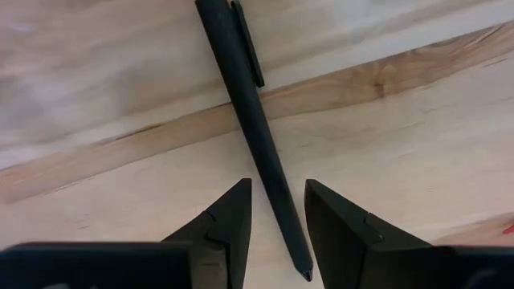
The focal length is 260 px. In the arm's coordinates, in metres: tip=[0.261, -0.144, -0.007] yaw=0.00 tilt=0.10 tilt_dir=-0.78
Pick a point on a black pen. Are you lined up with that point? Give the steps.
Black pen: pixel (223, 21)
Spot straight below the gripper: (281, 188)
Offset right in the image ≈ -0.021 m
Offset up in the image ≈ 0.065 m
Image right, in the arm's axes = (cos(yaw), sin(yaw)) = (cos(0.00), sin(0.00)) = (1.000, 0.000)
Image up, in the arm's axes = (-sin(yaw), cos(yaw)) = (0.000, 1.000)
Move = offset right * image right + offset up * image up = -0.021 * (1.000, 0.000) + 0.065 * (0.000, 1.000) = (-0.021, 0.065) m
New position = tip + move = (0.261, -0.144) + (-0.021, 0.065) = (0.240, -0.079) m
Length of the move = sqrt((-0.021)^2 + 0.065^2) = 0.068 m
Lined up (within 0.02 m)? 0.068 >= 0.02, so no
